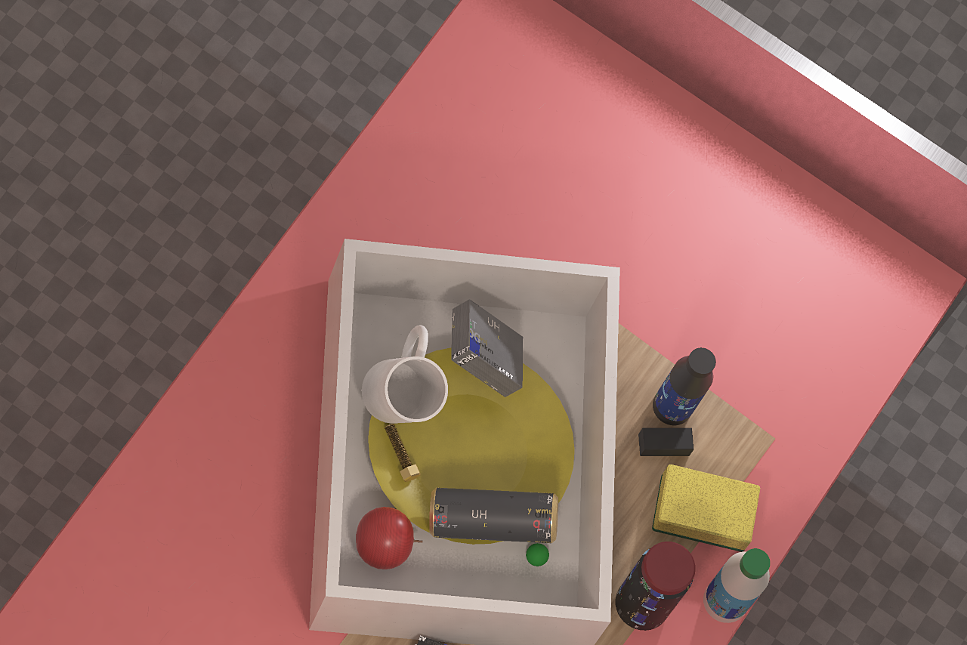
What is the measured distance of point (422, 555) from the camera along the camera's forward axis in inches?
169.33

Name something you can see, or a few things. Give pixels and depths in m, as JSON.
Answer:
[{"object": "bottle", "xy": [737, 585], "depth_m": 4.245}, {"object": "box", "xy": [486, 348], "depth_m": 4.305}]

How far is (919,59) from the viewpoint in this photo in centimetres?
540.7

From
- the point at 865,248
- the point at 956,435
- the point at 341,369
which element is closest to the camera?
the point at 341,369

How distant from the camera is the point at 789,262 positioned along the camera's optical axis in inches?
177.54

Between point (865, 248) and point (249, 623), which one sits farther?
point (865, 248)

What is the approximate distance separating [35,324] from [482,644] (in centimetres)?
100.7

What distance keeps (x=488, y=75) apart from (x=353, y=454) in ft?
1.59

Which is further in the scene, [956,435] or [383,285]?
[956,435]

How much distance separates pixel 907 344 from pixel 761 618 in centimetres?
68.4

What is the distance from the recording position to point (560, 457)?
14.274 feet

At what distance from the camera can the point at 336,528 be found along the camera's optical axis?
4170 millimetres

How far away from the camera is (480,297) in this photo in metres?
4.39

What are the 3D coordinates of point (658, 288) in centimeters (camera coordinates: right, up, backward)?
(19.4, 3.8, -446.9)

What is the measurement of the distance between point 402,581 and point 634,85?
0.66m

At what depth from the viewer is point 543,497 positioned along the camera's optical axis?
425.2 centimetres

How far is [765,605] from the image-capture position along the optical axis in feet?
16.67

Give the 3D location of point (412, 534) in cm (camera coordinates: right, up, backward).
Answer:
(-7.5, -22.4, -425.6)
